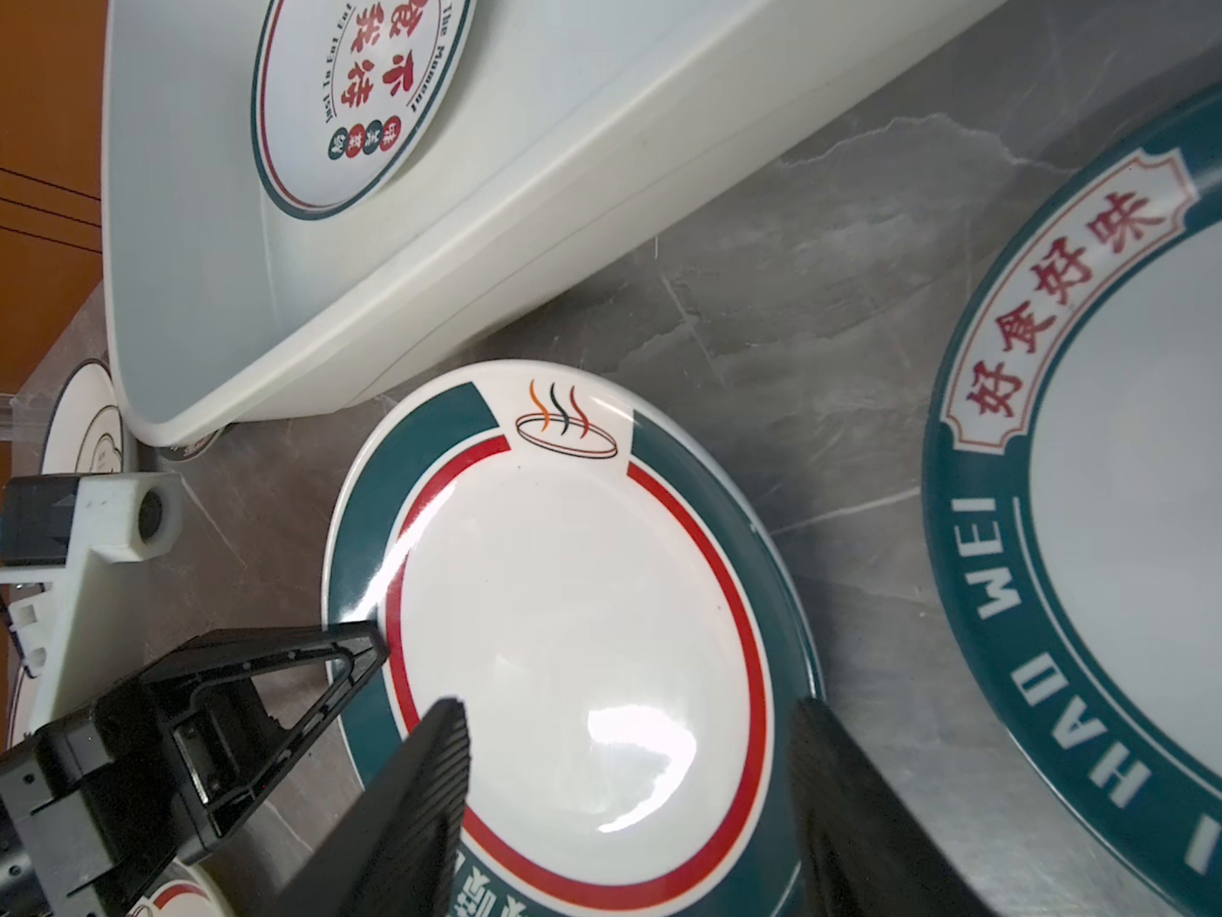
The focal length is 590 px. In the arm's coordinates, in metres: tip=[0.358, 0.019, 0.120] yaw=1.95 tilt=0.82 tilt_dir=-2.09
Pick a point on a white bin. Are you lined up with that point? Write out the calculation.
White bin: at (688, 44)
Spot straight below the gripper: (785, 622)
Error right in the picture ≈ 0.008 m, after correcting for the viewing angle (in raw pixels, the point is left of the landing spot)
Error up in the picture ≈ 0.118 m
Picture right, in the arm's axes = (cos(yaw), sin(yaw)) = (cos(1.95), sin(1.95)) = (-0.370, 0.929)
Picture up, in the arm's axes = (-sin(yaw), cos(yaw)) = (-0.929, -0.370)
Move = error right × picture right + error up × picture up = 0.008 × (-0.370, 0.929) + 0.118 × (-0.929, -0.370) = (-0.113, -0.036) m
New position = tip + move = (0.358, 0.019) + (-0.113, -0.036) = (0.245, -0.017) m
Length of the move = √((-0.113)² + (-0.036)²) = 0.119 m
Lined up (within 0.02 m)? 0.119 ≥ 0.02, so no
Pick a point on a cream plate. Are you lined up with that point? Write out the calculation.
Cream plate: at (369, 11)
Spot straight below the gripper: (785, 622)
Error right in the picture ≈ -0.232 m
Error up in the picture ≈ 0.286 m
Picture right, in the arm's axes = (cos(yaw), sin(yaw)) = (cos(1.95), sin(1.95)) = (-0.370, 0.929)
Picture up, in the arm's axes = (-sin(yaw), cos(yaw)) = (-0.929, -0.370)
Move = error right × picture right + error up × picture up = -0.232 × (-0.370, 0.929) + 0.286 × (-0.929, -0.370) = (-0.180, -0.321) m
New position = tip + move = (0.358, 0.019) + (-0.180, -0.321) = (0.178, -0.302) m
Length of the move = √((-0.180)² + (-0.321)²) = 0.368 m
Lined up (within 0.02 m)? 0.368 ≥ 0.02, so no
